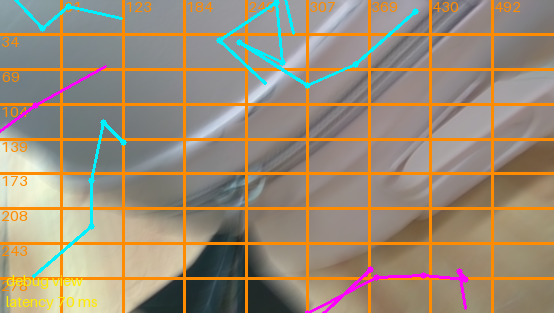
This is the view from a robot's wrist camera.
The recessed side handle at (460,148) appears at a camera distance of 152 millimetres.
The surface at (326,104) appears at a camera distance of 122 millimetres.
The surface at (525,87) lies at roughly 147 millimetres from the camera.
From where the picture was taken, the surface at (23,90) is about 112 millimetres away.
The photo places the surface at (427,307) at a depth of 201 millimetres.
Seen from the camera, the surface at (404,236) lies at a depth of 223 millimetres.
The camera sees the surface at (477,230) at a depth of 207 millimetres.
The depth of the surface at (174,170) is 126 millimetres.
